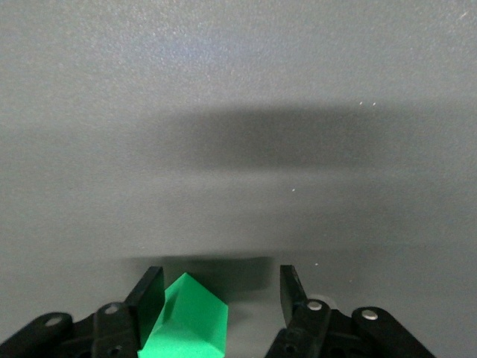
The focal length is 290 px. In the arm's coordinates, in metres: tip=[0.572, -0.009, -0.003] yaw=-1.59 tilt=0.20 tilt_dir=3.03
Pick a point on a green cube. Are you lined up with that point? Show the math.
Green cube: at (189, 330)
Where the gripper would land: (223, 288)
Offset right in the image ≈ -0.013 m
Offset up in the image ≈ 0.004 m
Image right, in the arm's axes = (cos(yaw), sin(yaw)) = (cos(-1.59), sin(-1.59)) = (-0.019, -1.000)
Image up, in the arm's axes = (-sin(yaw), cos(yaw)) = (1.000, -0.019)
Move = offset right × image right + offset up × image up = -0.013 × (-0.019, -1.000) + 0.004 × (1.000, -0.019) = (0.004, 0.013) m
New position = tip + move = (0.572, -0.009) + (0.004, 0.013) = (0.576, 0.004) m
Length of the move = √(0.004² + 0.013²) = 0.014 m
Lined up (within 0.02 m)? 0.014 < 0.02, so yes
